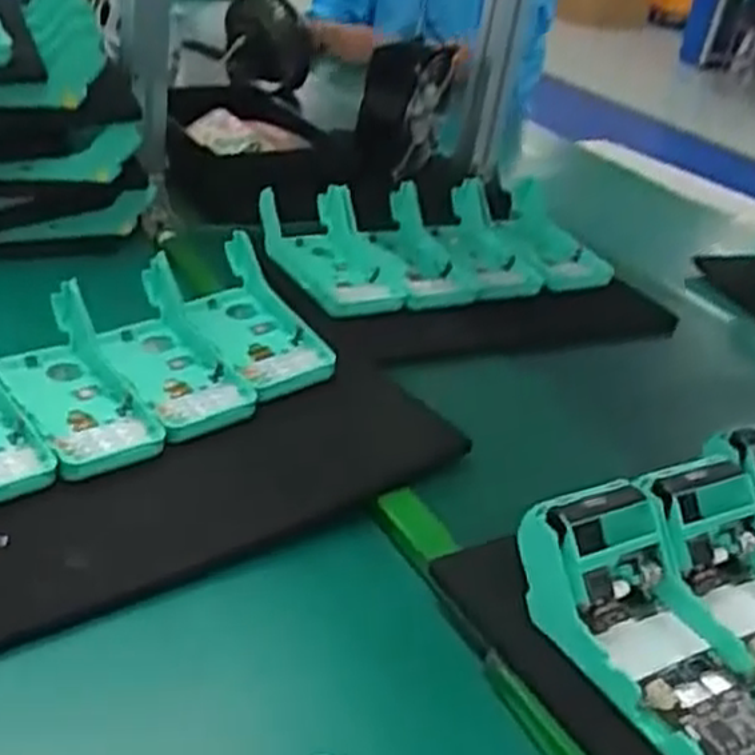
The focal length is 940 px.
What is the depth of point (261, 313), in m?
0.722
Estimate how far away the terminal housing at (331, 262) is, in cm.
86.5
